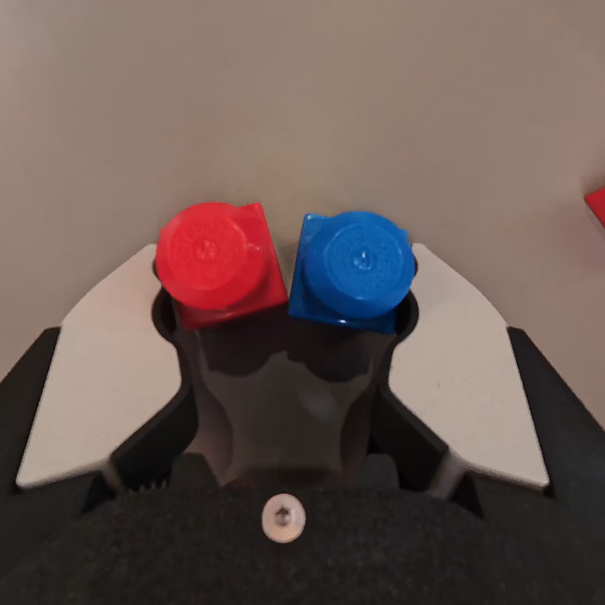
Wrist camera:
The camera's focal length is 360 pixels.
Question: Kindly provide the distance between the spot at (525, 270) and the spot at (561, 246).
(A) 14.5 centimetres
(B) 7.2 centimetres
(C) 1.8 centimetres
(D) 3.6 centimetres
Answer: C

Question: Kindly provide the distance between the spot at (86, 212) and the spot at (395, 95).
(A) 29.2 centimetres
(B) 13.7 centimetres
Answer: B

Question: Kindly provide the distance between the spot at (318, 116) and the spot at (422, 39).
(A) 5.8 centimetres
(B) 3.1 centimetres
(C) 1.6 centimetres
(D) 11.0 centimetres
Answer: A

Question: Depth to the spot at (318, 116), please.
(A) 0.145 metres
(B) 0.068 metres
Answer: A

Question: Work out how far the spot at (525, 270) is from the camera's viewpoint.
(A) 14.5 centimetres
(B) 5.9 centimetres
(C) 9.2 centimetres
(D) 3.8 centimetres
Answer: A

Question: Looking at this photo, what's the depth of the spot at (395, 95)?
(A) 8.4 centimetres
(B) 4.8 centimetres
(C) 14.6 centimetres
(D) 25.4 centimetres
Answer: C

